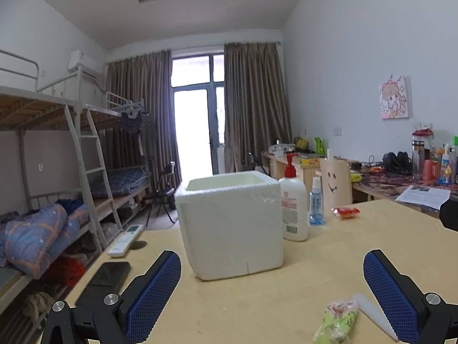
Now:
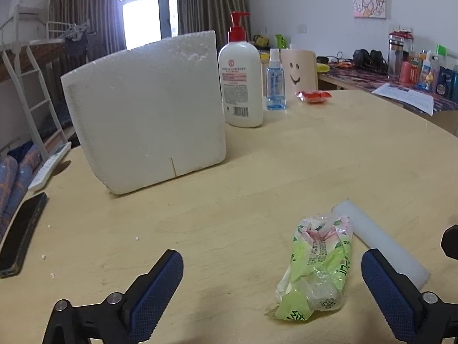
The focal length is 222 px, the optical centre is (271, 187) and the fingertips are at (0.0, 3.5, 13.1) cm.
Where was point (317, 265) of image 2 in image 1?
[336, 321]
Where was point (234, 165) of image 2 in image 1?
[288, 269]
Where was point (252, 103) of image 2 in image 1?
[300, 224]
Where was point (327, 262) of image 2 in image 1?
[341, 320]
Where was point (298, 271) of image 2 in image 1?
[326, 325]
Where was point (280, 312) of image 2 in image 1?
out of view
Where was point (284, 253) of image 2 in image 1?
[319, 321]
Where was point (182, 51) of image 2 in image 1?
[260, 195]
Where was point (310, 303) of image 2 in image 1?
[331, 340]
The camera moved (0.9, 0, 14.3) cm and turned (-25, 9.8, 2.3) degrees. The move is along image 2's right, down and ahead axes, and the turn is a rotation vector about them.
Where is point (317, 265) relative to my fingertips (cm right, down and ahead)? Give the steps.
Match in image 1: (336, 321)
Lens distortion: too large to triangulate
Depth by eye ≈ 11.9 cm
Right of the camera ≈ 2.6 cm
Down from the camera ≈ 4.5 cm
From the fingertips = (right, down, depth) − fingertips = (2.6, 4.5, 11.9) − (0.0, 3.5, 13.1) = (2.6, 1.0, -1.2) cm
Between the fingers? maybe
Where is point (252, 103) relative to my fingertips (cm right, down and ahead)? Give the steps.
Match in image 1: (300, 224)
Lens distortion: too large to triangulate
Depth by eye ≈ 33.4 cm
Right of the camera ≈ -3.1 cm
Down from the camera ≈ -13.3 cm
From the fingertips = (right, down, depth) − fingertips = (-3.1, -13.3, 33.4) − (0.0, 3.5, 13.1) = (-3.1, -16.8, 20.3) cm
Between the fingers? no
